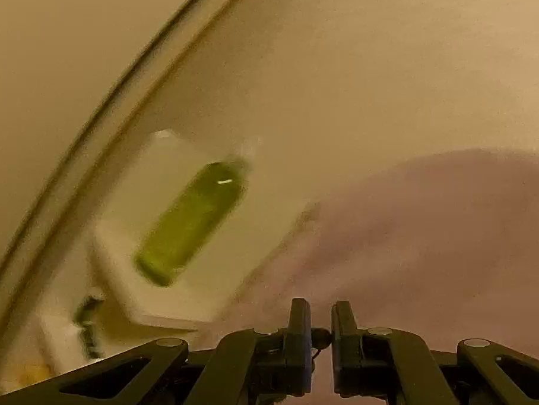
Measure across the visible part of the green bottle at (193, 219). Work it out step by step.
Actual span ≈ 5.3 cm
Opposite edges: (173, 201), (212, 235)
Span in pixels = √((212 - 173)² + (235 - 201)²) = 52 px
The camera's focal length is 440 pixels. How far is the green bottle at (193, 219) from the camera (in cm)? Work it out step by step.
Depth = focal length · actual span / span in pixels = 440 · 5.3 / 52 = 44.8 cm
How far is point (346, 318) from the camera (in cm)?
10.9
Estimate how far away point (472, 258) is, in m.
0.345
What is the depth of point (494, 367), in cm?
7.4
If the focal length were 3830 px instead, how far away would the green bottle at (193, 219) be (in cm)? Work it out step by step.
Depth = focal length · actual span / span in pixels = 3830 · 5.3 / 52 = 390.4 cm
